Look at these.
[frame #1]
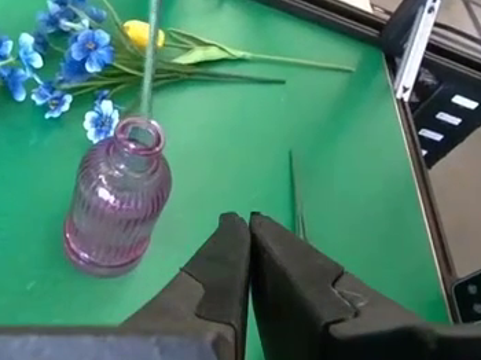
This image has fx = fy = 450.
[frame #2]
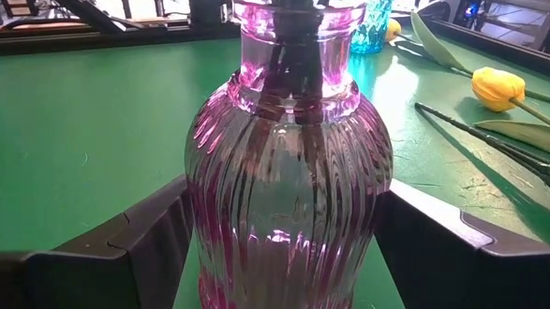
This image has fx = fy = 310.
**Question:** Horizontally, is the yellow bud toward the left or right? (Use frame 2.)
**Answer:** right

